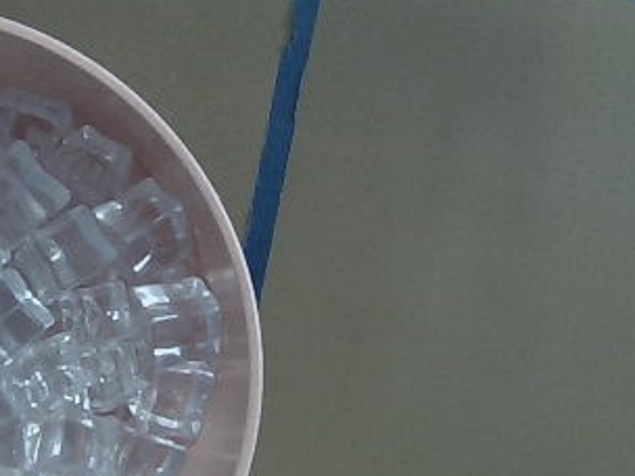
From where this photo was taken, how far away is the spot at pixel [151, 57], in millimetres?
About 352 millimetres from the camera.
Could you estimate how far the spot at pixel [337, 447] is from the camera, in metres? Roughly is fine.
Approximately 0.36 metres.
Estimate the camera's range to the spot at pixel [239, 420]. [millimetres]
Depth: 275 millimetres.
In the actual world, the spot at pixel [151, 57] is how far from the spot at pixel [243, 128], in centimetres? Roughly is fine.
Approximately 4 centimetres.
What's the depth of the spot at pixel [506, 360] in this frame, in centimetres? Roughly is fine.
Its depth is about 37 centimetres.
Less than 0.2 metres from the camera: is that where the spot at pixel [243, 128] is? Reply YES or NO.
NO
